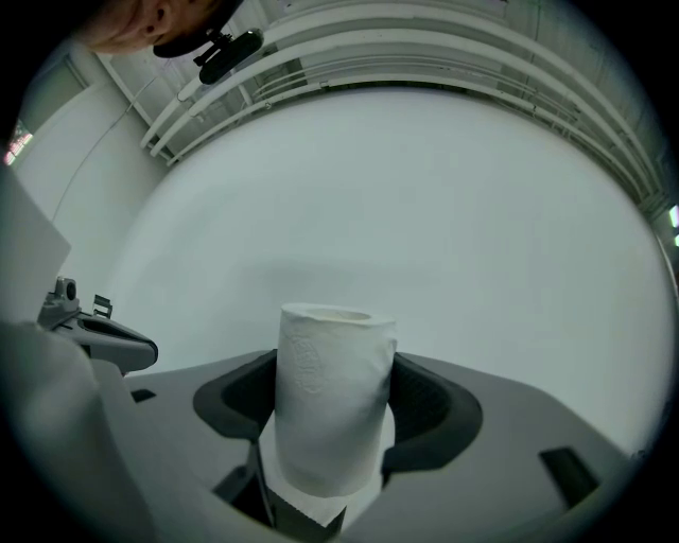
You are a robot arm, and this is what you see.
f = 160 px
Operator: Guess how far the white toilet paper roll is from the lens. If it isn't there, say "None".
Robot: 7.2cm
Operator: I need the actual distance from the spot at <293, 216> to the spot at <348, 404>, not the on-screen one.
Robot: 25.0cm
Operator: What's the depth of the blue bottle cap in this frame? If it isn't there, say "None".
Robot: None
